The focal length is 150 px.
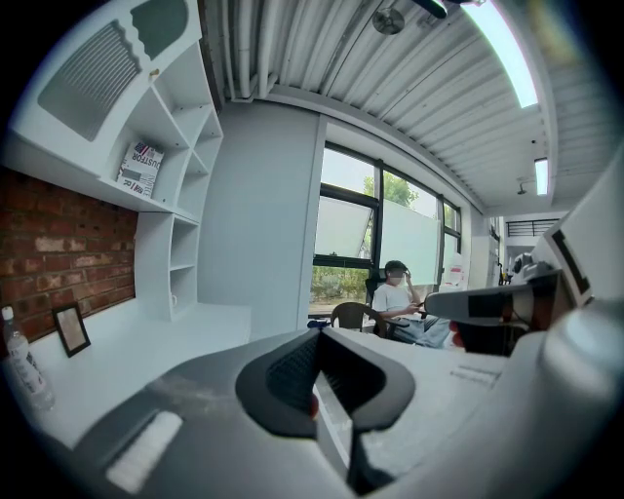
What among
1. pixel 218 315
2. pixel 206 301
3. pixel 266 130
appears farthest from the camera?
pixel 266 130

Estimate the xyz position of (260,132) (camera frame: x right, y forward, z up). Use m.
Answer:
(-0.526, 1.125, 1.139)

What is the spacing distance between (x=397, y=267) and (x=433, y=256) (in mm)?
1531

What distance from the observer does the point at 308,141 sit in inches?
50.09

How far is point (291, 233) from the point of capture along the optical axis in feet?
4.024

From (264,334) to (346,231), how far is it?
4.649ft

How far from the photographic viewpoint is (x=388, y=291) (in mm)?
1400

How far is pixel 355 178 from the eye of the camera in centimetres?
179.1

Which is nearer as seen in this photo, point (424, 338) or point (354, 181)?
point (424, 338)

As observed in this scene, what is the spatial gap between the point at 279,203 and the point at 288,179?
0.776 feet

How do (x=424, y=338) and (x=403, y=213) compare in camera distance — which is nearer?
(x=424, y=338)

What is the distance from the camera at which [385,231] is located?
6.174 ft

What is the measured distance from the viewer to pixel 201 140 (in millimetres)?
698

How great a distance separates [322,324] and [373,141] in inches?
86.10

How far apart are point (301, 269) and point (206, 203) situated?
0.970 metres

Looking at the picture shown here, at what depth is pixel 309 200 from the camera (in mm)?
1278

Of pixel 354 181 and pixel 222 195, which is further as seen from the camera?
pixel 354 181

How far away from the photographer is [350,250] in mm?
1791

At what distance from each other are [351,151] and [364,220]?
96.5 cm

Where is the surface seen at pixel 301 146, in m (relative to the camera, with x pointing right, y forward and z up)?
(-0.140, 1.252, 1.022)

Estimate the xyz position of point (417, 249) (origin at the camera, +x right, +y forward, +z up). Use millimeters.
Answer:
(1638, 2106, 41)

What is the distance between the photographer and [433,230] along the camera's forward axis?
88.80 inches

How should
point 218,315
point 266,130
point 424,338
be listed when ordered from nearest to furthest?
point 218,315 → point 424,338 → point 266,130
